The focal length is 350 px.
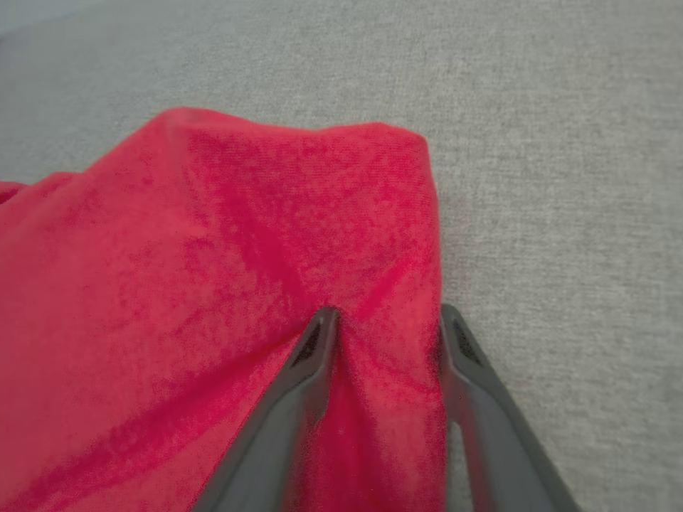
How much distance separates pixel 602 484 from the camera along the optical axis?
6.7 centimetres

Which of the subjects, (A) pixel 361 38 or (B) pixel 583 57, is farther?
(A) pixel 361 38

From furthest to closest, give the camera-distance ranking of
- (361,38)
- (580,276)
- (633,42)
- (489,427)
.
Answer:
(361,38) → (633,42) → (580,276) → (489,427)

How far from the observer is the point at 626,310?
8.1 centimetres

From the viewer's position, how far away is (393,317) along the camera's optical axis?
0.097 metres

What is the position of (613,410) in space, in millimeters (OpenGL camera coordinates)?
(64, -36, -72)

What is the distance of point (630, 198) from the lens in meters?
0.095

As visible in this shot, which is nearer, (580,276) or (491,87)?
(580,276)

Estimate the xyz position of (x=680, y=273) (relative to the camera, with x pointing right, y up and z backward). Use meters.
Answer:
(0.089, -0.004, -0.081)

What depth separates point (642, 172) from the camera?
9.7cm

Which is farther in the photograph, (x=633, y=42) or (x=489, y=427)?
(x=633, y=42)

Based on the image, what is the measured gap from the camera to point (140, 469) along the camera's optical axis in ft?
0.320

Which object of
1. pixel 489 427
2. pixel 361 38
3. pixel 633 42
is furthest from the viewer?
pixel 361 38

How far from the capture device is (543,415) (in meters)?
0.076

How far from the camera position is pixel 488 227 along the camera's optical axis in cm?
10.3

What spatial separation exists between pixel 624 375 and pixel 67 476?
5.99 inches

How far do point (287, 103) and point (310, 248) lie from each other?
81 millimetres

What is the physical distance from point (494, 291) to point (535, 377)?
0.025 metres

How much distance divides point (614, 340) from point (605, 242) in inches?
1.11

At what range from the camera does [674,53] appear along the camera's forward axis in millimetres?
116

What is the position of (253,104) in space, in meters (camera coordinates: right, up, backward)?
(-0.038, 0.066, -0.163)

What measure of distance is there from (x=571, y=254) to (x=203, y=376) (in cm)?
10.9

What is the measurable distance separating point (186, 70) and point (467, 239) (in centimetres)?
17.2
